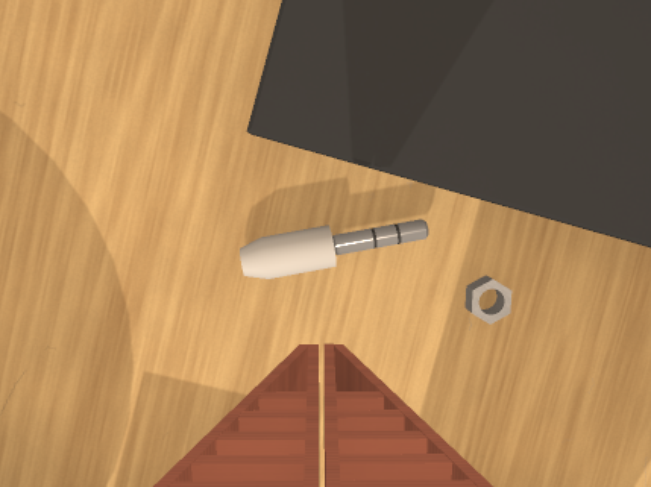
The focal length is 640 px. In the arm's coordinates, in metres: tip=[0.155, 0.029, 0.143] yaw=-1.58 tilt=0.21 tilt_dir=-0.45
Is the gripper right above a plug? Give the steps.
Plug: at (319, 248)
Going straight down, the gripper lands at: (294, 274)
Gap right in the picture ≈ 0.008 m
Gap up in the picture ≈ 0.009 m
Picture right, in the arm's axes = (cos(yaw), sin(yaw)) = (cos(-1.58), sin(-1.58)) = (-0.009, -1.000)
Picture up, in the arm's axes = (-sin(yaw), cos(yaw)) = (1.000, -0.009)
Move = gap right * picture right + gap up * picture up = 0.008 * (-0.009, -1.000) + 0.009 * (1.000, -0.009) = (0.009, -0.008) m
New position = tip + move = (0.155, 0.029) + (0.009, -0.008) = (0.164, 0.021) m
Length of the move = sqrt(0.009^2 + (-0.008)^2) = 0.012 m
Lined up (within 0.02 m)? 0.012 < 0.02, so yes
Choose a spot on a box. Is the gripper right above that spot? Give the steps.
Box: at (563, 82)
Going straight down, the gripper lands at: (294, 274)
Gap right in the picture ≈ 0.055 m
Gap up in the picture ≈ 0.053 m
Picture right, in the arm's axes = (cos(yaw), sin(yaw)) = (cos(-1.58), sin(-1.58)) = (-0.009, -1.000)
Picture up, in the arm's axes = (-sin(yaw), cos(yaw)) = (1.000, -0.009)
Move = gap right * picture right + gap up * picture up = 0.055 * (-0.009, -1.000) + 0.053 * (1.000, -0.009) = (0.053, -0.055) m
New position = tip + move = (0.155, 0.029) + (0.053, -0.055) = (0.208, -0.026) m
Length of the move = sqrt(0.053^2 + (-0.055)^2) = 0.076 m
Lined up (within 0.02 m)? 0.076 >= 0.02, so no
